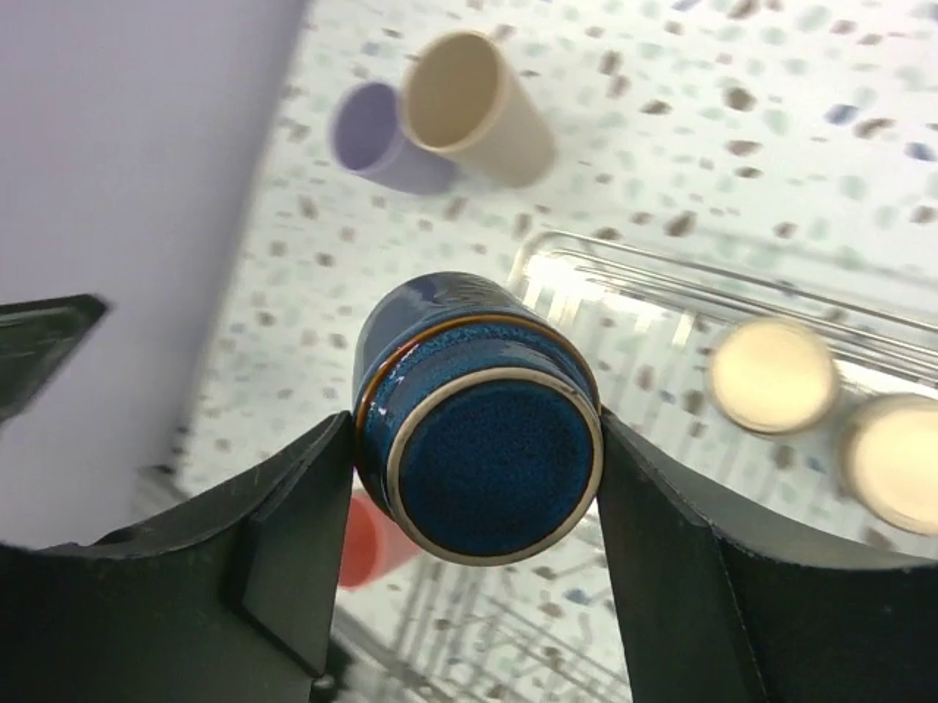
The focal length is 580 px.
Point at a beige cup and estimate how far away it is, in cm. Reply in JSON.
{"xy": [466, 110], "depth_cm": 46.3}
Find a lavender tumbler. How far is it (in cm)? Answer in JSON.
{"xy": [373, 147], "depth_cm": 51.8}
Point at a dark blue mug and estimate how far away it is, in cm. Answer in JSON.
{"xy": [479, 435], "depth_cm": 12.6}
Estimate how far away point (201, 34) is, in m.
0.612
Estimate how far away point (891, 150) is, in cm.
38.9
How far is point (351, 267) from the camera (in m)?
0.606
